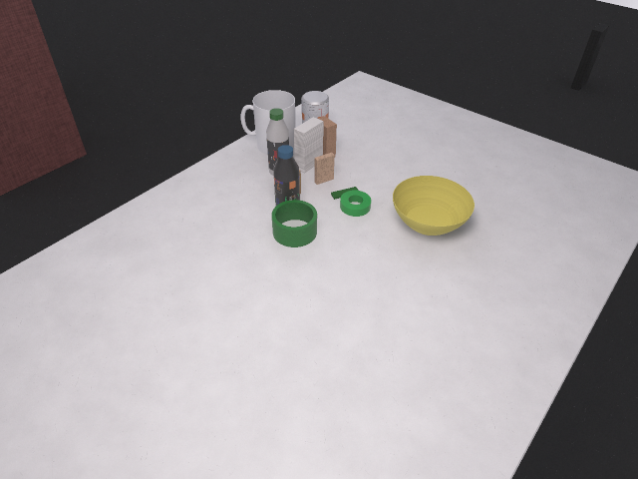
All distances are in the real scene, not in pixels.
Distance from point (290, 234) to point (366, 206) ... 190 millimeters
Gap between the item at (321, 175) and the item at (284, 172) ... 79 millimeters
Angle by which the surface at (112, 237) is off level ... 0 degrees
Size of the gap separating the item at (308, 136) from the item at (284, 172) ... 108 millimeters
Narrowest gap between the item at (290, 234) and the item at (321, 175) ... 120 millimeters
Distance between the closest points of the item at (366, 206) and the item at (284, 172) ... 87 millimeters
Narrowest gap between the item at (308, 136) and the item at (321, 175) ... 41 millimeters
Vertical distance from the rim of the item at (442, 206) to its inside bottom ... 55 millimeters
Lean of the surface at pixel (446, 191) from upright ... 30 degrees
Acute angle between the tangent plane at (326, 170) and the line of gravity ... 0 degrees
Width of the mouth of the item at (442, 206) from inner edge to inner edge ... 162 millimeters
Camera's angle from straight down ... 47 degrees
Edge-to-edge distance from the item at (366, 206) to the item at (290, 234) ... 74 millimeters
